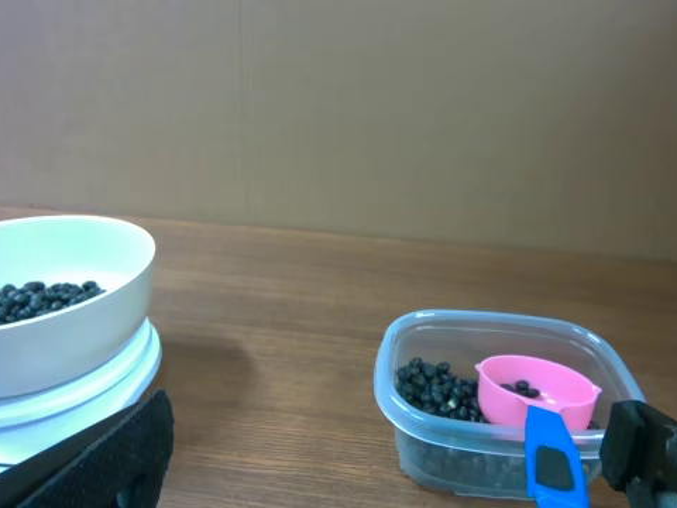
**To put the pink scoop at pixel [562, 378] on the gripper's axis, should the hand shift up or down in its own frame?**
To aim directly at the pink scoop at pixel [562, 378], the end effector must shift, in its own frame, down.

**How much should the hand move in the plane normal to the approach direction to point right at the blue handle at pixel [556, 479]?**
Centering the claw on the blue handle at pixel [556, 479] means moving it 0.068 metres right and 0.096 metres down.

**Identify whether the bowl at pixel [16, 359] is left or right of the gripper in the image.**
Compared with the jaws, the bowl at pixel [16, 359] is off to the left.

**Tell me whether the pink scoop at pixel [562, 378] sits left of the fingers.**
No

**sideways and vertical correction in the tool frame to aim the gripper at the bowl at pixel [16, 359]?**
Aligning the claw with the bowl at pixel [16, 359] in the gripper's own frame takes 0.212 metres left and 0.087 metres down.

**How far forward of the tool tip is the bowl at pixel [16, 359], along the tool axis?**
The approach depth from the fingertips to the bowl at pixel [16, 359] is about 0.131 metres.

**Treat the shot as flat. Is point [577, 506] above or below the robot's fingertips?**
Point [577, 506] appears below the robot's fingertips in the shot.

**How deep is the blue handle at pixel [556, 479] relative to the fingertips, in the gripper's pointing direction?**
The forward distance from the fingertips along the gripper's axis to the blue handle at pixel [556, 479] is 0.064 metres.

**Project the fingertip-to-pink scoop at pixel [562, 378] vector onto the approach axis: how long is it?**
Counting only the direction the gripper points, the pink scoop at pixel [562, 378] is ahead of the jaw tips by 0.180 metres.

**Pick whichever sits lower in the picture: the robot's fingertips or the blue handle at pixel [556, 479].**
In the picture, the blue handle at pixel [556, 479] appears lower than the robot's fingertips.

